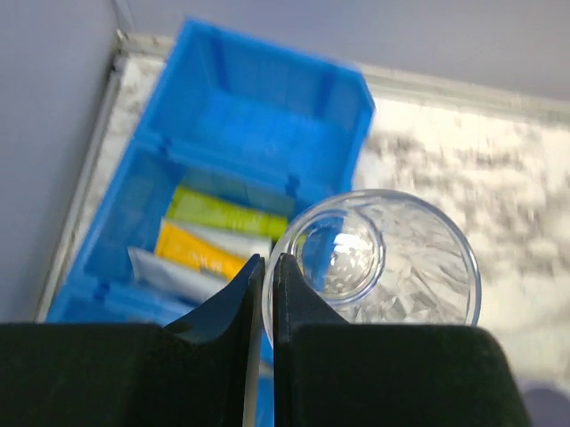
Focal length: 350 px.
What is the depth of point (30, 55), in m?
0.359
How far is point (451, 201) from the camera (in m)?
0.470
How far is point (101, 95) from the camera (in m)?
0.496
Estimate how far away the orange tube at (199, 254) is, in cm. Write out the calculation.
Physical size ≈ 3.3 cm
Edges: (194, 268), (205, 241)
Apparent size = √((205 - 194)² + (268 - 241)²) = 29 px
Distance = focal length × physical size / apparent size = 350 × 3.3 / 29 = 39.8 cm
